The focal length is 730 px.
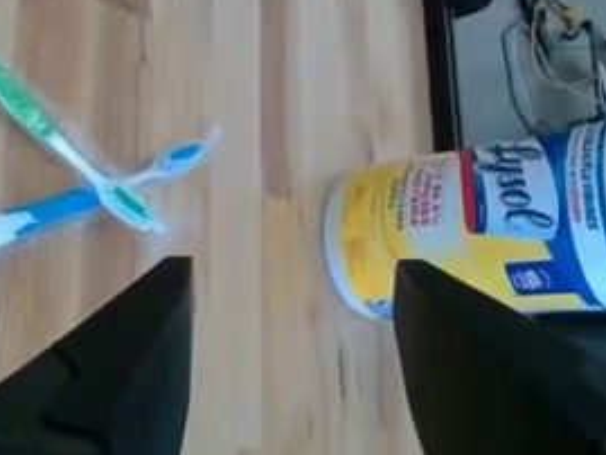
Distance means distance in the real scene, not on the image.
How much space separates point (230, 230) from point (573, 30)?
3.61 m

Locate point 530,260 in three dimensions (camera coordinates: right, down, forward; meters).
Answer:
(0.122, 0.017, 0.417)

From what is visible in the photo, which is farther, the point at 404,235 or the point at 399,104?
the point at 399,104

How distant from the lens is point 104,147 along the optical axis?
362 millimetres

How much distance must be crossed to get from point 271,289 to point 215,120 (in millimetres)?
108

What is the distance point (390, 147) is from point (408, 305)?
19.34 inches

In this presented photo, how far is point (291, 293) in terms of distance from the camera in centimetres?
46.5

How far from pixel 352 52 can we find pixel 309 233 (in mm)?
159

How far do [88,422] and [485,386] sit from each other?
0.04 meters

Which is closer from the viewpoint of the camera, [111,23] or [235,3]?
[111,23]

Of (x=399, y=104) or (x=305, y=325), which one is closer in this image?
(x=305, y=325)

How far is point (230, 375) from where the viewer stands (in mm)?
415

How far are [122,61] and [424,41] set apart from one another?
35.7 centimetres

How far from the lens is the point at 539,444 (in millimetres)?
71

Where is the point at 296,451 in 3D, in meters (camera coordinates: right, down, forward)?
(-0.006, 0.133, 0.452)

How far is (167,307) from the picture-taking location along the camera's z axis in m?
0.09

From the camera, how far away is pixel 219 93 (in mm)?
435

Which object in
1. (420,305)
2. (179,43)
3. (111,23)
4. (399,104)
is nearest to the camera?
(420,305)

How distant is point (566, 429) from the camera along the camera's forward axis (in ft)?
0.22

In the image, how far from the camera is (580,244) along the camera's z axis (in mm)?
398

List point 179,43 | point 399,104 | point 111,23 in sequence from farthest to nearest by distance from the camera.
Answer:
point 399,104
point 179,43
point 111,23

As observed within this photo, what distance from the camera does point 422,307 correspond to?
0.310 feet

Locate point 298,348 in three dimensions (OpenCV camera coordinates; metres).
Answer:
(-0.004, 0.074, 0.466)
